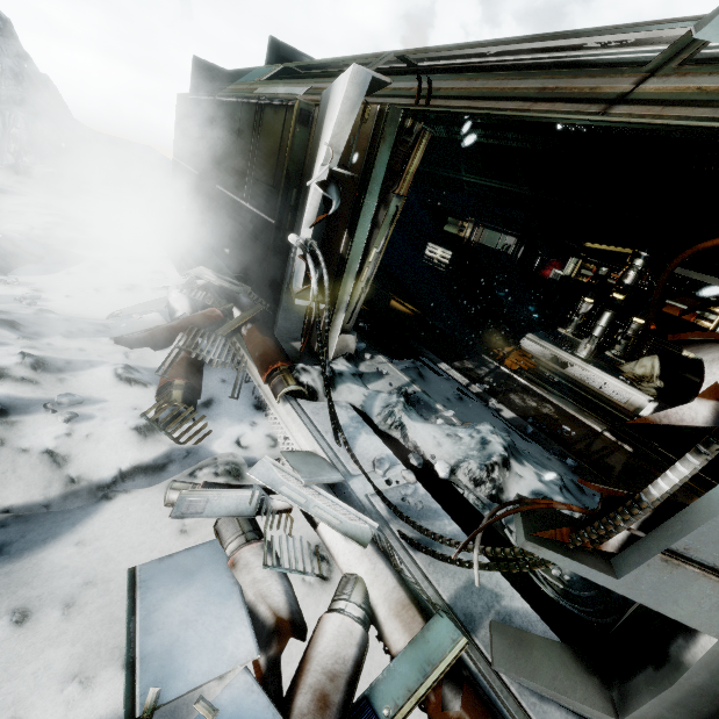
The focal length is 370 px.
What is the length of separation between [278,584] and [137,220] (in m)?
9.50

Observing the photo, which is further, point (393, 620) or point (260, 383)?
point (260, 383)

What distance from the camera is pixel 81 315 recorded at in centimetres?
448

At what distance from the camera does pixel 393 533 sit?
8.29 ft

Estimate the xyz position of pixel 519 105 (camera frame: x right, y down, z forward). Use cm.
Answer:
(115, -183, 267)

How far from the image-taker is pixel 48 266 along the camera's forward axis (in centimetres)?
557

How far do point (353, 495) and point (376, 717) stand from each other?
1.22 m

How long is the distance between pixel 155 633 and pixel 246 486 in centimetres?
92

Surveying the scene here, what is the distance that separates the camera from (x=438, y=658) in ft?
6.05

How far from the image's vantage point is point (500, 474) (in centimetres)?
320

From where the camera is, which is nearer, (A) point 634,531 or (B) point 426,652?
(A) point 634,531

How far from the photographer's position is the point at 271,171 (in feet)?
16.9

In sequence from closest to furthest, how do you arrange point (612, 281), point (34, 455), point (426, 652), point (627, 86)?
point (426, 652) < point (627, 86) < point (34, 455) < point (612, 281)

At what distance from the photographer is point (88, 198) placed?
9.30 meters

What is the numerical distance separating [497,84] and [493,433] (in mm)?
2996

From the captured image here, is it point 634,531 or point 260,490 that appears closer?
point 634,531

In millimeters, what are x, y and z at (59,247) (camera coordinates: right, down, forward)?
(-4939, -1836, 6165)

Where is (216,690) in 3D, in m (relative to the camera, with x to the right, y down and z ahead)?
(-0.70, 1.63, 1.82)

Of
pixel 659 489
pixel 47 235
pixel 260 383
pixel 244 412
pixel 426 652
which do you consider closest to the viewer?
pixel 659 489

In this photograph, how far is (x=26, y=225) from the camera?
248 inches

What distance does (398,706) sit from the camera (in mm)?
1743

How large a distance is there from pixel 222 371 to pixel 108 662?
8.72 feet

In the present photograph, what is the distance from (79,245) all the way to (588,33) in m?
7.42
